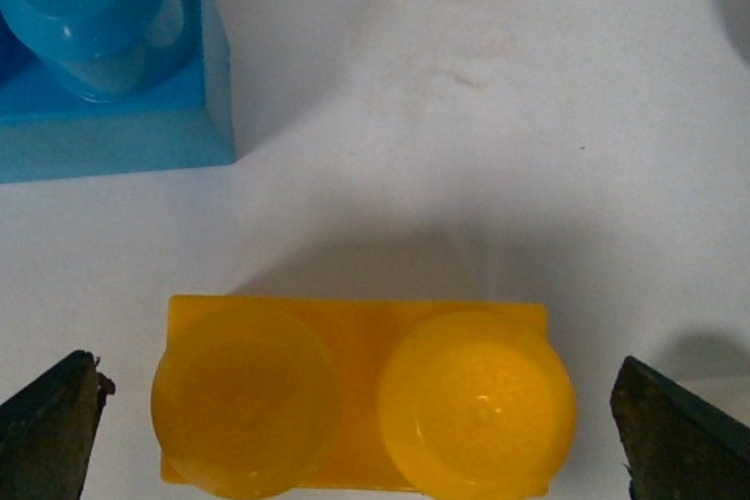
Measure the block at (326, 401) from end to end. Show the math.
Real size ≈ 5.8 cm
Edge pixels: (151, 397), (574, 408)
Apparent size = √((574 − 151)² + (408 − 397)²) = 423 px
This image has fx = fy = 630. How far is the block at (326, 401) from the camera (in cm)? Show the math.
Distance from the camera = focal length × real size / apparent size = 630 × 5.8 / 423 = 8.6 cm
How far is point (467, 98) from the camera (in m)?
0.15
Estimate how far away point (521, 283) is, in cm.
14.4
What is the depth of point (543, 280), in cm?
14.4
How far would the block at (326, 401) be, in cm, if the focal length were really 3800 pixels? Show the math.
Distance from the camera = focal length × real size / apparent size = 3800 × 5.8 / 423 = 52.1 cm
